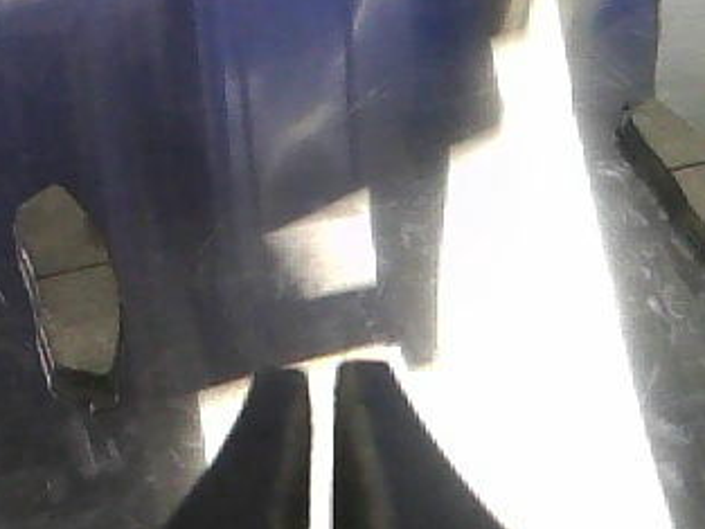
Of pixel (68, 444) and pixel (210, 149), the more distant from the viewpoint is pixel (210, 149).
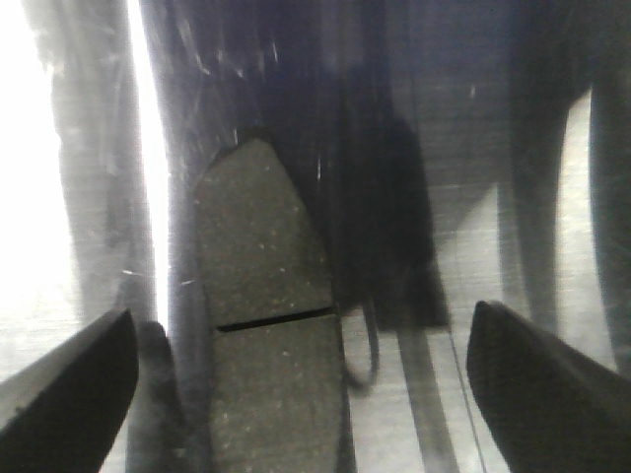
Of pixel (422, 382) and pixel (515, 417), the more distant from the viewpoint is pixel (422, 382).
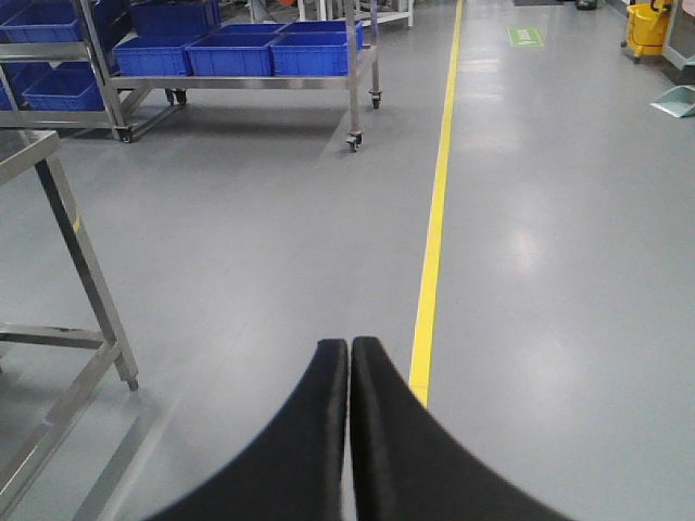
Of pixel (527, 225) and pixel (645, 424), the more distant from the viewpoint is pixel (527, 225).
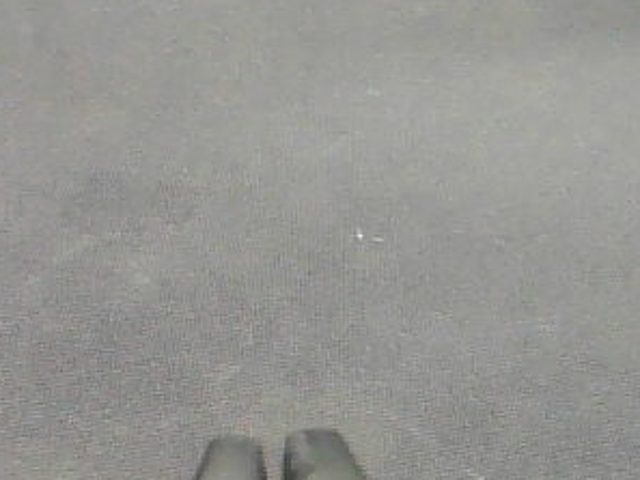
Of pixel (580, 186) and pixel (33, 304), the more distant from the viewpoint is pixel (580, 186).
